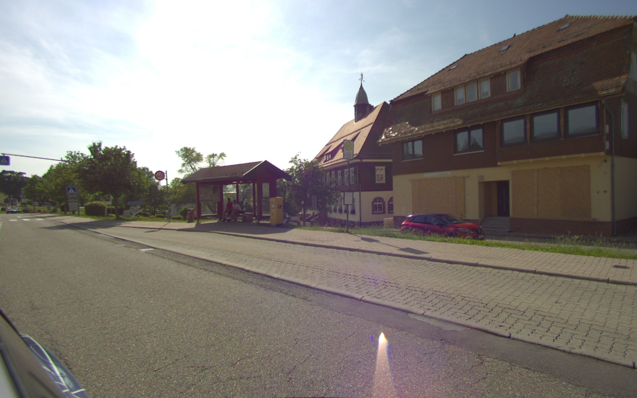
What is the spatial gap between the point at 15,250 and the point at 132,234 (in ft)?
15.1

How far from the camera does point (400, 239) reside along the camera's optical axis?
998cm

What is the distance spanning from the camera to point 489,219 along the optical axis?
21.7 meters

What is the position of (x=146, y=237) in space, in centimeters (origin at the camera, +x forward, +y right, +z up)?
(1340, -675, -157)

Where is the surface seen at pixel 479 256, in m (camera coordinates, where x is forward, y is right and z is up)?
(7.29, 3.65, -1.26)

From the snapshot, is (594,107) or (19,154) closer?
(594,107)

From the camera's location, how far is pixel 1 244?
12.0m

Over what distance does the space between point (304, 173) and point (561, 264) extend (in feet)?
105

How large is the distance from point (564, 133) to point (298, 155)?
25999 mm

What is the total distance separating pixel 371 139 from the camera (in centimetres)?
4066

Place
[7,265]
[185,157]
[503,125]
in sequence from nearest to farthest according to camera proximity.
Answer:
1. [7,265]
2. [503,125]
3. [185,157]

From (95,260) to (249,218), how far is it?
1056 cm

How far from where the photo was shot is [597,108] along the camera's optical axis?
16.0 metres

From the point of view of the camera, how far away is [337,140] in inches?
2208

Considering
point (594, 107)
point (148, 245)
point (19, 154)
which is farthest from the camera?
point (19, 154)

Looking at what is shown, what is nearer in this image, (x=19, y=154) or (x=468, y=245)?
(x=468, y=245)

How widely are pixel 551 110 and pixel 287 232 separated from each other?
611 inches

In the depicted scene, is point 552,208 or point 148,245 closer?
point 148,245

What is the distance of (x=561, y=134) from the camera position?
17157mm

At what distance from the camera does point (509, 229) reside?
1994 centimetres

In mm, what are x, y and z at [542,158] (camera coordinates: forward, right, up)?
(17970, 12437, 2061)

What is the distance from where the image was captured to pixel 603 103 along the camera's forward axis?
617 inches

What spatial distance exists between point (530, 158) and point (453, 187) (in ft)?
17.7
